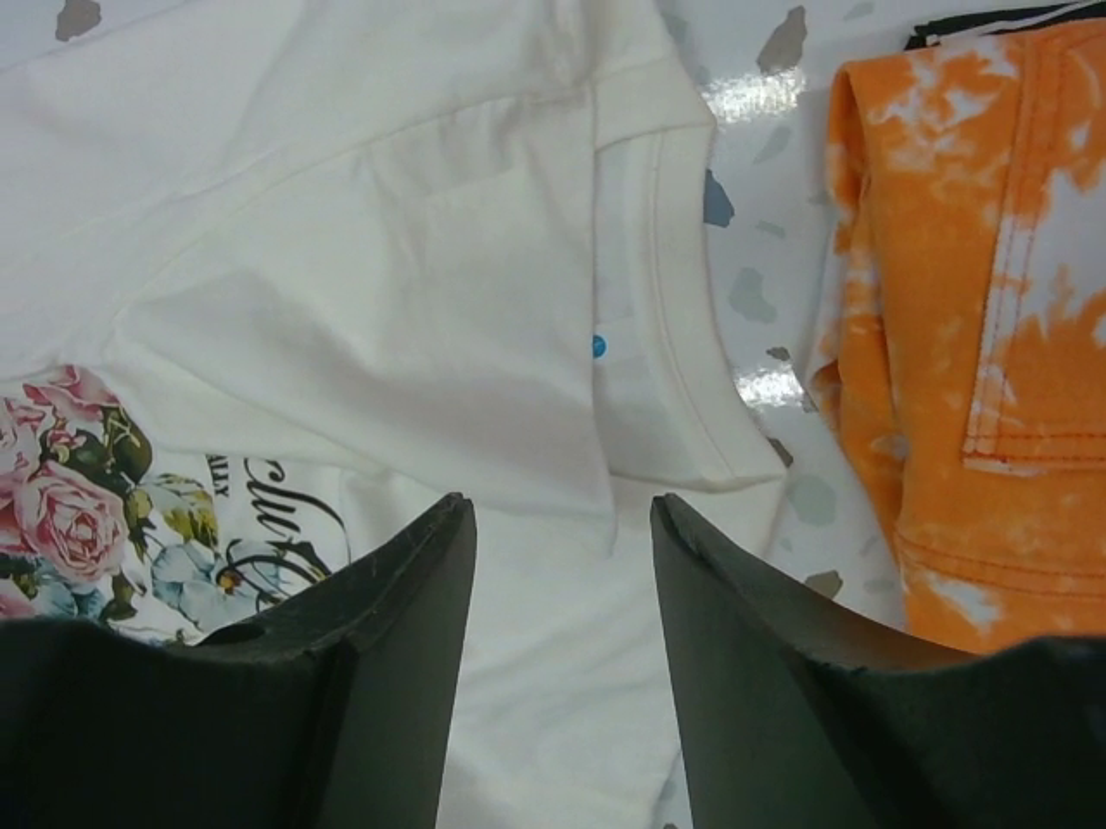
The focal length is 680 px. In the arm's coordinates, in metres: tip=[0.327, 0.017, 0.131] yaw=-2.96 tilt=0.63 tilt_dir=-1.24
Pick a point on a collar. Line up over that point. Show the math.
Collar: pixel (664, 259)
Spot straight below the gripper: (598, 391)
Error right in the picture ≈ 0.025 m
Error up in the picture ≈ 0.050 m
Picture right, in the arm's axes = (cos(yaw), sin(yaw)) = (cos(-2.96), sin(-2.96)) = (-0.984, -0.181)
Picture up, in the arm's axes = (-sin(yaw), cos(yaw)) = (0.181, -0.984)
Move = error right × picture right + error up × picture up = 0.025 × (-0.984, -0.181) + 0.050 × (0.181, -0.984) = (-0.016, -0.054) m
Goal = tip + move = (0.327, 0.017) + (-0.016, -0.054) = (0.311, -0.037) m
Distance to move = √((-0.016)² + (-0.054)²) = 0.056 m
Lined up already (within 0.02 m)? 0.056 ≥ 0.02, so no
